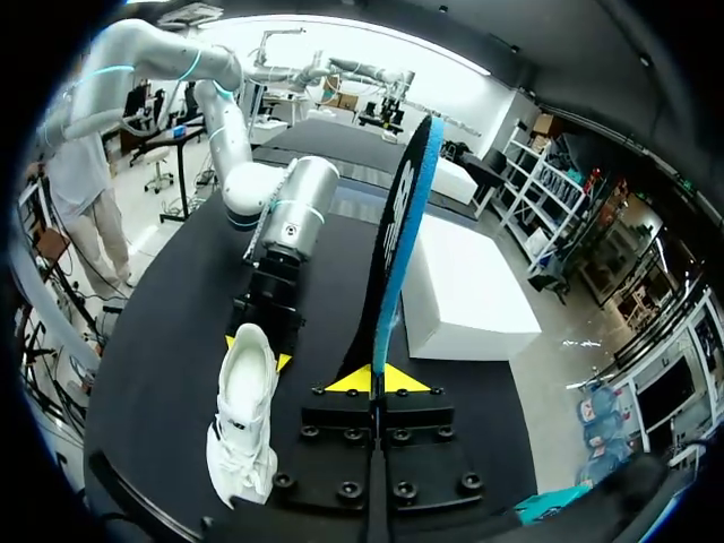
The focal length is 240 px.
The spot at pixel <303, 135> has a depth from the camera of 54.9 in.
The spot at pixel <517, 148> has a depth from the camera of 142.8 in.
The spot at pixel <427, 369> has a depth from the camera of 18.9 in.
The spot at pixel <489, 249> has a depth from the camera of 26.0 in.
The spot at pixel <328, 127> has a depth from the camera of 70.2 in.
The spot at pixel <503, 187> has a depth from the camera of 162.5 in.
